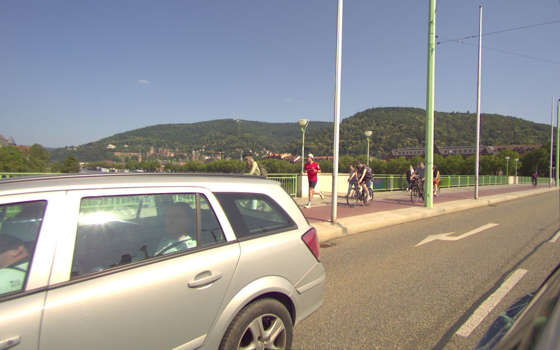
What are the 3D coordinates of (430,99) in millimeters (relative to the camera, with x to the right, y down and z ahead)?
(6121, -2766, 11450)

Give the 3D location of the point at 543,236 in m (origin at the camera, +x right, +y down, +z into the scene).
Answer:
(6.46, 1.51, 7.00)

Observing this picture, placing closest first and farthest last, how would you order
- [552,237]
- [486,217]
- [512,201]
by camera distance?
1. [552,237]
2. [486,217]
3. [512,201]

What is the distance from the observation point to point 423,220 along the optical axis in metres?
9.28

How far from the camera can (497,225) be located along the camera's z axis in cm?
832

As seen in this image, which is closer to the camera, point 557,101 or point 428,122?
point 428,122

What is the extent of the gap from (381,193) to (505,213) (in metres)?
5.99

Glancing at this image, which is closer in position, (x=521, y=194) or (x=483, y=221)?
(x=483, y=221)

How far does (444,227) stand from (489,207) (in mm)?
6792

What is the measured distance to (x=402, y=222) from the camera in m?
8.75

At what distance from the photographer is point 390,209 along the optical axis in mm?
10131

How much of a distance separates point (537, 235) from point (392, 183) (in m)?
11.7

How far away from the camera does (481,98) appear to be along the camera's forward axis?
15332mm

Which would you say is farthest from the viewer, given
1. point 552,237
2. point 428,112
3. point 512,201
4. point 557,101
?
point 557,101

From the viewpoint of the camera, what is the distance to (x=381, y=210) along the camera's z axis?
9818 millimetres

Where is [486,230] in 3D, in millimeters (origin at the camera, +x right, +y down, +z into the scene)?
(5568, 1493, 7676)

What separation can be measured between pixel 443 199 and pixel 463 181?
52.9 ft

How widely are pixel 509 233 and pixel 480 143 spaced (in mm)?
9825

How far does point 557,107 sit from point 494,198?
2720 cm

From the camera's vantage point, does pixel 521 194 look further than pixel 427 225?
Yes

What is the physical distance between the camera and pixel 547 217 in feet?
33.9

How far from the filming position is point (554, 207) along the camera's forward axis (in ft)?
44.1

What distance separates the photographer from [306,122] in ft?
43.4
